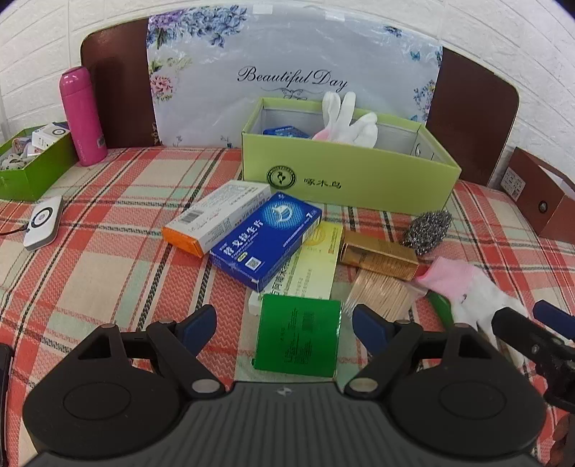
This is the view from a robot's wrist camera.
From the camera's point of view, is the plaid tablecloth near x=108, y=259 or the white glove near x=345, y=115 farther away? -> the white glove
From the camera's point of view, is the yellow box near x=309, y=262 or the surface at x=340, y=223 farther away? -> the surface at x=340, y=223
From the camera's point of view, is the surface at x=244, y=83 or the surface at x=313, y=236 farther away? -> the surface at x=244, y=83
From the camera's point of view, is the surface at x=295, y=165 or the surface at x=139, y=101 farther away? -> the surface at x=139, y=101
depth of the surface at x=376, y=70
Report lengths in cm. -> ~33.8 cm
what depth is the surface at x=381, y=31 at
Report lengths in cm. -> ~29.1 cm
